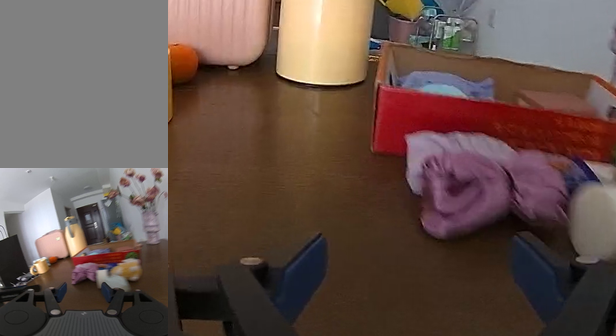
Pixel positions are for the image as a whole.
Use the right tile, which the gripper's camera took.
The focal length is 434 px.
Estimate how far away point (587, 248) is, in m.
0.31
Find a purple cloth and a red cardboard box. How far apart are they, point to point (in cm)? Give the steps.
Purple cloth: at (469, 189), depth ≈ 32.2 cm
Red cardboard box: at (505, 126), depth ≈ 42.5 cm
Offset in the image plane ≈ 6.8 cm
Depth offset = 42.5 - 32.2 = 10.3 cm
Total distance = √(offset in the image plane² + depth offset²) = √(6.8² + 10.3²) = 12.3 cm
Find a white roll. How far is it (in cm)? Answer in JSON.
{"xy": [606, 218], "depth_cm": 29.6}
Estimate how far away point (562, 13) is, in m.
1.48
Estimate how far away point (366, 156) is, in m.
0.43
